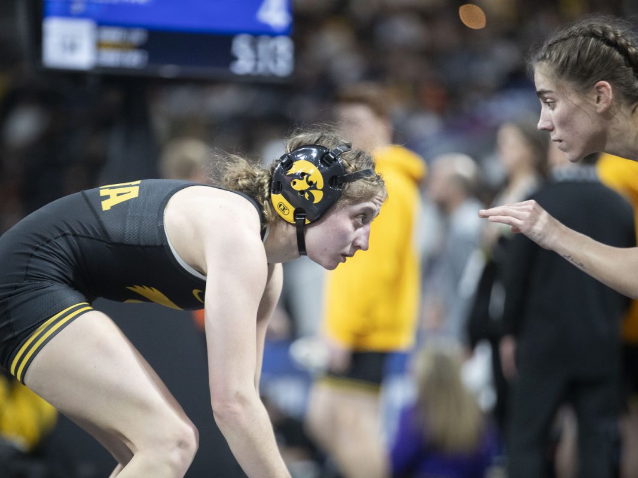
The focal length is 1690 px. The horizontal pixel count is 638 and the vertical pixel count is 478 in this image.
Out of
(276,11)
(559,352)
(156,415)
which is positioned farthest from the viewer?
(276,11)

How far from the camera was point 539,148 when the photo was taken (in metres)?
9.41

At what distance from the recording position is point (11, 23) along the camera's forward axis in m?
23.8

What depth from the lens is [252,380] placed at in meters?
4.87

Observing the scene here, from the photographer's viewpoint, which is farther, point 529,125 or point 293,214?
point 529,125

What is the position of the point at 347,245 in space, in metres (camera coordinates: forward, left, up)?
(5.60, -0.09, -0.02)

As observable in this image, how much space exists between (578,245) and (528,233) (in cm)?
17

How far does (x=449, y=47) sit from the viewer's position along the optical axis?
834 inches

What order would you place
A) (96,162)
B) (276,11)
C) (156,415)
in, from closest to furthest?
(156,415)
(276,11)
(96,162)

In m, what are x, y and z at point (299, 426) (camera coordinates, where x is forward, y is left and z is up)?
(11.24, 0.13, -1.25)

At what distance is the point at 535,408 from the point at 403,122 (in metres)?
11.1

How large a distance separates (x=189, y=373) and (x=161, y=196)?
4579 mm

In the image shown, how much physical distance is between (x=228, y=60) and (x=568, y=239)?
16.1ft

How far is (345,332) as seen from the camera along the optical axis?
9329 mm

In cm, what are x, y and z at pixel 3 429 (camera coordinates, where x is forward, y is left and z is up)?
(1034, 193, -117)

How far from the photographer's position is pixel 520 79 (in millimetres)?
19073

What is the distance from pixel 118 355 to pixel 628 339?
170 inches

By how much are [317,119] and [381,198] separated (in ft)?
38.0

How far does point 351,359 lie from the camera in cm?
940

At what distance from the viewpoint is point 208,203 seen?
16.6ft

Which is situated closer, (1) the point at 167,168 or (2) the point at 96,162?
(1) the point at 167,168

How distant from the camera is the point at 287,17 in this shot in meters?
10.2

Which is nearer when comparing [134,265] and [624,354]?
[134,265]
